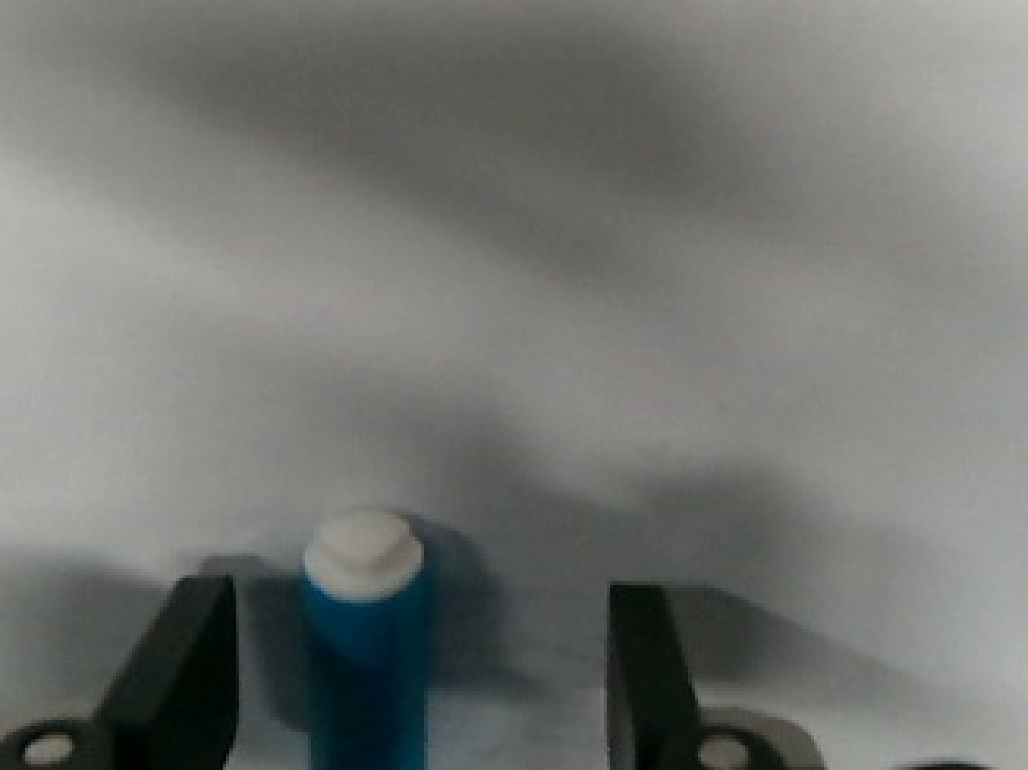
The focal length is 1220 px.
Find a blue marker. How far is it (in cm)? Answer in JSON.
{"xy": [363, 564], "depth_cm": 15.1}
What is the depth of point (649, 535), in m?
0.16
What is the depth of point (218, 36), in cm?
14.5
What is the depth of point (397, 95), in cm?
14.7
